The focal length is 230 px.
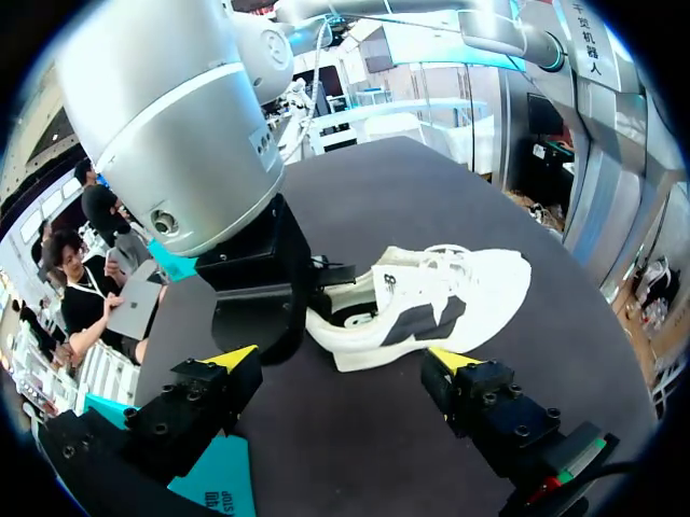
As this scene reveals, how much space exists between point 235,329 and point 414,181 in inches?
23.84

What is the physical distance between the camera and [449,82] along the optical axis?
2587 millimetres

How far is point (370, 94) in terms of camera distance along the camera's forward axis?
4297 millimetres

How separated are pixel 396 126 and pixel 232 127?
5.803 ft

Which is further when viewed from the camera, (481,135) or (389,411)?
(481,135)

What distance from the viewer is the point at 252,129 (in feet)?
0.286

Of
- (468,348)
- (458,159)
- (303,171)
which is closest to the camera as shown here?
(468,348)

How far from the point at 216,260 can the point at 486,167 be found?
2349 millimetres

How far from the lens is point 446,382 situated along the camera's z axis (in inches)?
2.91

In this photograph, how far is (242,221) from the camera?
0.332 ft

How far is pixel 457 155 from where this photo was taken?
1.879 metres

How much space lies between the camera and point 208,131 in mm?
68

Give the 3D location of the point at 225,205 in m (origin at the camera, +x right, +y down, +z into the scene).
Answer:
(-0.053, -0.026, 0.091)

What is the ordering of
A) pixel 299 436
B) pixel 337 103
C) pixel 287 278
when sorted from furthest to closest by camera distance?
pixel 337 103 → pixel 299 436 → pixel 287 278

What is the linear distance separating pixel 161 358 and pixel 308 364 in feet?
1.161

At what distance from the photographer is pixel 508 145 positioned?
1.320 meters

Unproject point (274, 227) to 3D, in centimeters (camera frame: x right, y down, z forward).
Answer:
(-4.3, -2.3, 13.9)

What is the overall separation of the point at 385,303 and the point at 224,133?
0.209 metres

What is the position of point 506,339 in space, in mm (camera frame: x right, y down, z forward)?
(225, 105, 243)

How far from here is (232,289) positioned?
154mm

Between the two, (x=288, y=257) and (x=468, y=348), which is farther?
(x=468, y=348)

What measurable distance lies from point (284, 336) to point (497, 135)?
2.180 m

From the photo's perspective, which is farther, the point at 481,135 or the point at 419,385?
the point at 481,135
